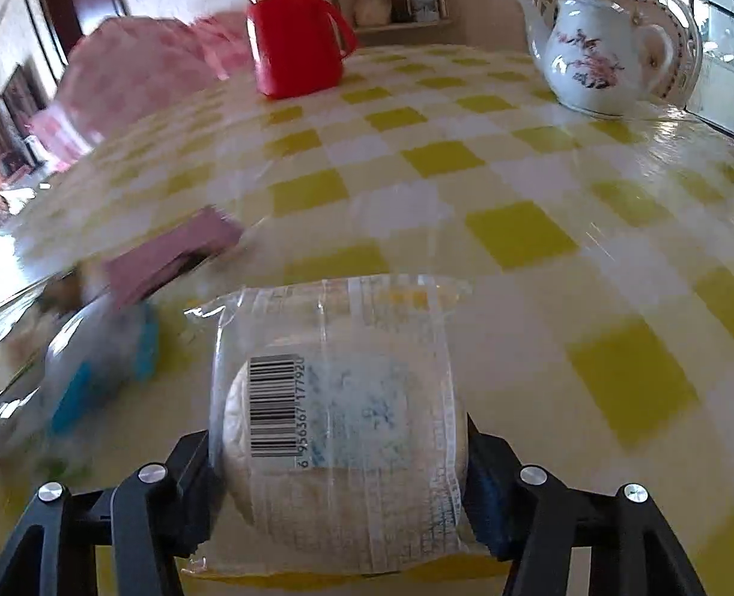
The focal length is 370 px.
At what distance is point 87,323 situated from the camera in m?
0.141

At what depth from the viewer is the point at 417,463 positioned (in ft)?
0.268

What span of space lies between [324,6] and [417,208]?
0.422 meters

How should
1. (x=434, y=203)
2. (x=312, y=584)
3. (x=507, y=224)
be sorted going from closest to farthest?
1. (x=312, y=584)
2. (x=507, y=224)
3. (x=434, y=203)

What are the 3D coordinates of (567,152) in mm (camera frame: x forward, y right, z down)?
(276, 180, -130)

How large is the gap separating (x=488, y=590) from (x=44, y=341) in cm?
26.4

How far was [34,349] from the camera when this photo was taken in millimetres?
162

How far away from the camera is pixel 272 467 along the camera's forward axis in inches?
3.15

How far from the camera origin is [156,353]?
0.586ft

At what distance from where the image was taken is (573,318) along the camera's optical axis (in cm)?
16.1

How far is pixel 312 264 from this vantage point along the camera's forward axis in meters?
0.211

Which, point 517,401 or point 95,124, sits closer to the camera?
point 517,401

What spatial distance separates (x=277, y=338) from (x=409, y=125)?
31.0cm

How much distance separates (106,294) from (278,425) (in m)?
0.136

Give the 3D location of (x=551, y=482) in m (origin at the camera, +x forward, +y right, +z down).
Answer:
(0.069, 0.043, 0.041)

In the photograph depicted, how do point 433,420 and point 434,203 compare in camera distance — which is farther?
point 434,203

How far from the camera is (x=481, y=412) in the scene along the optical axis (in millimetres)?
137

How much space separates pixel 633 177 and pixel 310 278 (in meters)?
0.279

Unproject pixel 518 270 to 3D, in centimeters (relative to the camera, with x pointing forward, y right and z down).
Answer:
(18.7, 8.1, -1.5)

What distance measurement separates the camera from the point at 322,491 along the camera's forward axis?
7.7 centimetres

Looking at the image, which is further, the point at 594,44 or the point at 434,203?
the point at 594,44

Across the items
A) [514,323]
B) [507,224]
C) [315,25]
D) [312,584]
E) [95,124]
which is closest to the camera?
[312,584]

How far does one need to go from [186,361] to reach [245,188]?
6.97 inches
